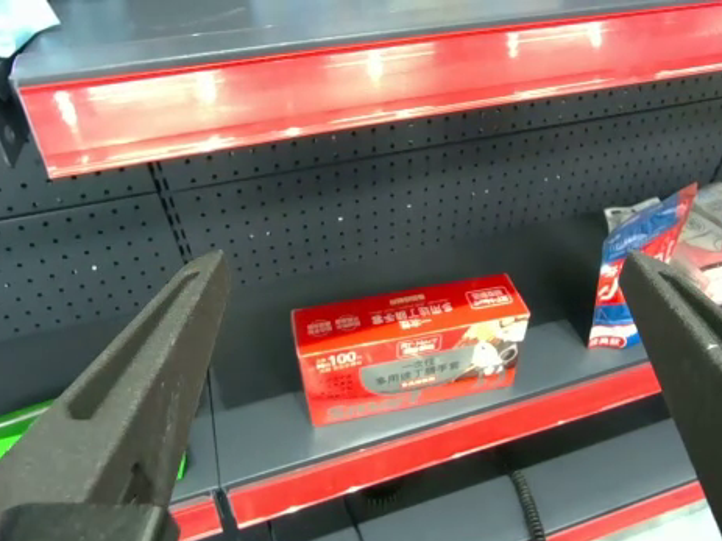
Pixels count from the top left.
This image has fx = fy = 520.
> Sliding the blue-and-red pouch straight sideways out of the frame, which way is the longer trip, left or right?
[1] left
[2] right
[1] left
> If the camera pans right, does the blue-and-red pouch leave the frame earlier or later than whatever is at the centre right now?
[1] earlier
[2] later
[2] later
